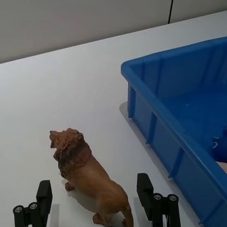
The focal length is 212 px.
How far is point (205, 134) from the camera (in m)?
0.237
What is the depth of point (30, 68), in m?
0.374
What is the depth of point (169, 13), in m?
0.481
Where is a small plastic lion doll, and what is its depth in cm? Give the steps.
Location: (86, 180)
Edges: (51, 131), (113, 214)
Span in the image = √((113 - 51)² + (214 - 131)²) = 104 px
True span ≈ 7.9 cm
Distance = focal length × true span / span in the image = 212 × 7.9 / 104 = 16.1 cm
